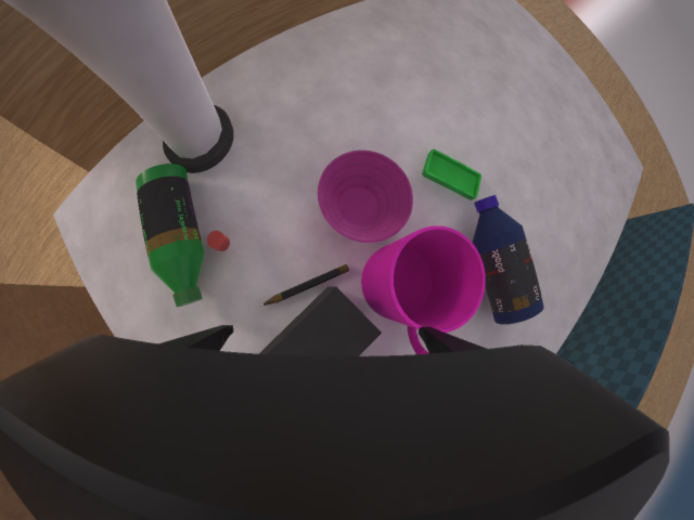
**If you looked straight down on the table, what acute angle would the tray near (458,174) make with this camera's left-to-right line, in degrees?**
21

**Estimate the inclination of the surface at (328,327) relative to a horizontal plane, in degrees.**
0

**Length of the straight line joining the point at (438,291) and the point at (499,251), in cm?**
8

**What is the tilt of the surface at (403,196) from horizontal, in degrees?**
64

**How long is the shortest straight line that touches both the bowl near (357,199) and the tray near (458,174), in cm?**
6

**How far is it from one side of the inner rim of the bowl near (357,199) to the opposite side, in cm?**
9

